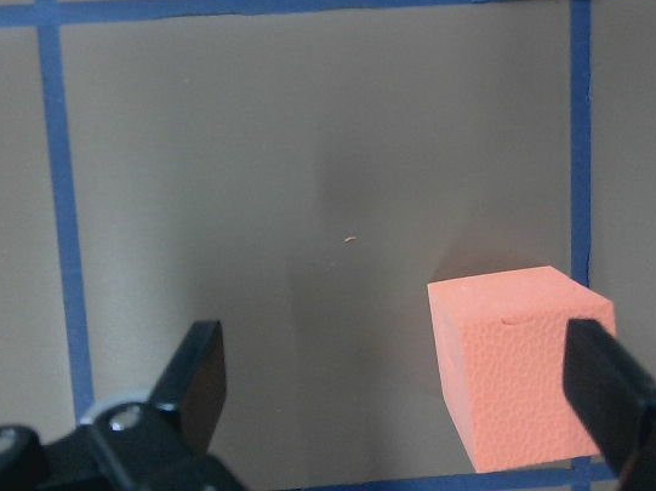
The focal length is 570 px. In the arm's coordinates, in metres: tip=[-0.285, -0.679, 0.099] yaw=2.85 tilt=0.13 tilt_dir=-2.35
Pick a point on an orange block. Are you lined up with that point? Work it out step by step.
Orange block: pixel (500, 321)
Spot straight below the gripper: (367, 260)
Gap right in the picture ≈ 0.044 m
Gap up in the picture ≈ -0.012 m
Picture right, in the arm's axes = (cos(yaw), sin(yaw)) = (cos(2.85), sin(2.85)) = (-0.958, 0.287)
Picture up, in the arm's axes = (-sin(yaw), cos(yaw)) = (-0.287, -0.958)
Move = gap right × picture right + gap up × picture up = 0.044 × (-0.958, 0.287) + (-0.012) × (-0.287, -0.958) = (-0.039, 0.024) m
New position = tip + move = (-0.285, -0.679) + (-0.039, 0.024) = (-0.324, -0.655) m
Length of the move = √((-0.039)² + 0.024²) = 0.046 m
Lined up (within 0.02 m)? 0.046 ≥ 0.02, so no
